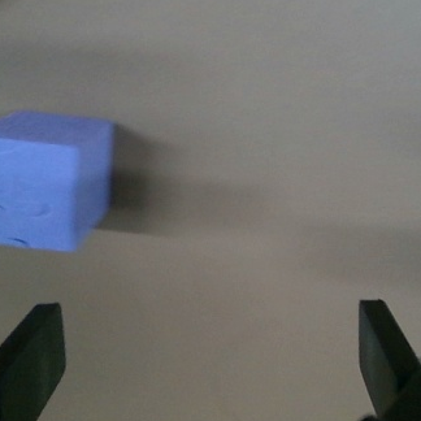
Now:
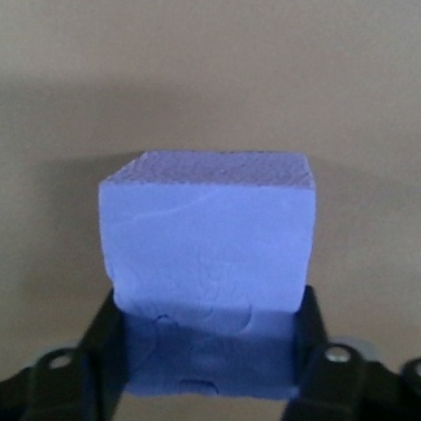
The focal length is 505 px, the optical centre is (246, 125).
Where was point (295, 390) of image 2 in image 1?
on the gripper
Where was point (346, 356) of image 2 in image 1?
on the gripper
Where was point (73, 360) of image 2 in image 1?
on the gripper
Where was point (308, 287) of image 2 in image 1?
on the gripper
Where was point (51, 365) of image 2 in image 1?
on the gripper
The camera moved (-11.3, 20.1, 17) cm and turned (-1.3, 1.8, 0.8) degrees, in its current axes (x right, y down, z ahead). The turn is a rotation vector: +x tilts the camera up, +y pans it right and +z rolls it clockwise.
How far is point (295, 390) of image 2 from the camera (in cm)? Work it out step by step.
In image 1: it moves with the camera, so can't triangulate
Depth ≈ 13.7 cm
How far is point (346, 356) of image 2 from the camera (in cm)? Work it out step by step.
In image 1: it moves with the camera, so can't triangulate
Depth ≈ 11.4 cm
